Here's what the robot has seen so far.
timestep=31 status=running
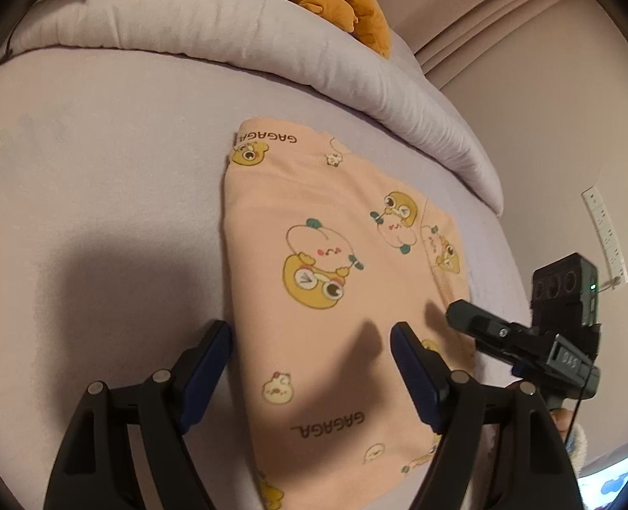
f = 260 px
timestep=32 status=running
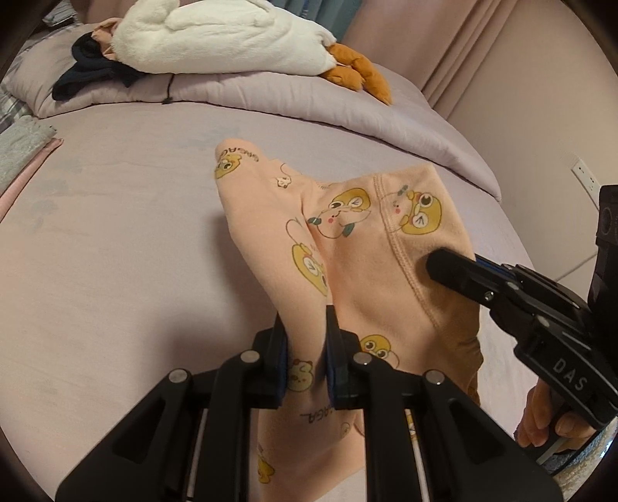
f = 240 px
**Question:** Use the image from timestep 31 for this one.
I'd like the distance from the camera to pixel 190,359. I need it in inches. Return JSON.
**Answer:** {"result_in": 3.0}

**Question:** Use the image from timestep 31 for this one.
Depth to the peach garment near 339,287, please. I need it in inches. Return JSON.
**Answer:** {"result_in": 4.9}

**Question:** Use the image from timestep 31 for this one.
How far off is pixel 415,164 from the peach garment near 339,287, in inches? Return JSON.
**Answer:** {"result_in": 10.8}

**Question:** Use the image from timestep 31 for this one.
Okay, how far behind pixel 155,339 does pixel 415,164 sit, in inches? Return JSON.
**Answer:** {"result_in": 9.3}

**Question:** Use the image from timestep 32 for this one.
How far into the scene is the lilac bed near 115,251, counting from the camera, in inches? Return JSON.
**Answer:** {"result_in": 7.1}

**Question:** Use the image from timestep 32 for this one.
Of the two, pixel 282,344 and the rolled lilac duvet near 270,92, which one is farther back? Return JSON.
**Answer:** {"result": "rolled lilac duvet near 270,92"}

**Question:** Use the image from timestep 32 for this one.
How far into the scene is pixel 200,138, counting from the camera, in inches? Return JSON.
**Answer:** {"result_in": 12.3}

